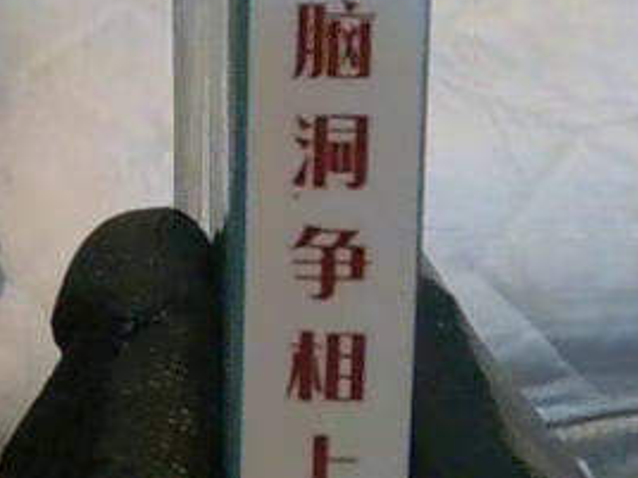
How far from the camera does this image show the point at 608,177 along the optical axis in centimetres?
42.1

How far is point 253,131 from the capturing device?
60 millimetres

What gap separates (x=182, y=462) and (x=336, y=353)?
13mm

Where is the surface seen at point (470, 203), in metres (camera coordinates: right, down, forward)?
(0.060, -0.014, 0.406)

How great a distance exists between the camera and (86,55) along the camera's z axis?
0.446m

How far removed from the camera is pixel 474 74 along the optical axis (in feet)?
1.480

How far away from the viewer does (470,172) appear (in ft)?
1.357

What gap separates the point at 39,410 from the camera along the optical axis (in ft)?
0.227

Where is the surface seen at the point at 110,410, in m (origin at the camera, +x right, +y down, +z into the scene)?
(-0.015, 0.012, 0.067)

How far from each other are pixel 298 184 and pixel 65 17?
441 mm

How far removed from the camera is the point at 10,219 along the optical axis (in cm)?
37.1

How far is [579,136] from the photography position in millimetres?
431

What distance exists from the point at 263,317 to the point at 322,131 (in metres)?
0.012

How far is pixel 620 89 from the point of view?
0.452 m

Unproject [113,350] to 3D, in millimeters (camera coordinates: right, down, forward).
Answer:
(-15, 8, 72)

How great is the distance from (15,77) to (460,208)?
0.680 feet

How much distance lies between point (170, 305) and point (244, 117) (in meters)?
0.022
